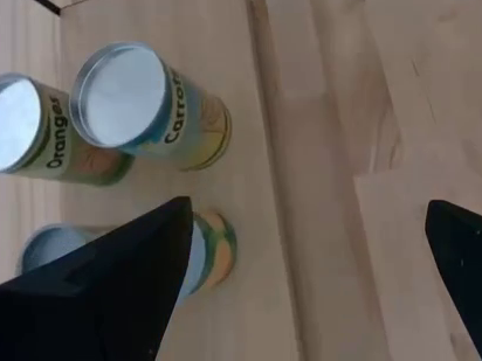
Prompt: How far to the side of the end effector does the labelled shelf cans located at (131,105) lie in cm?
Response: 10.2 cm left

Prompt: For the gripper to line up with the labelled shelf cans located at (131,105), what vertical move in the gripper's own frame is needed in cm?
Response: 0.6 cm up

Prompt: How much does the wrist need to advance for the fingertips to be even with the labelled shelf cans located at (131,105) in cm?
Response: 12.5 cm

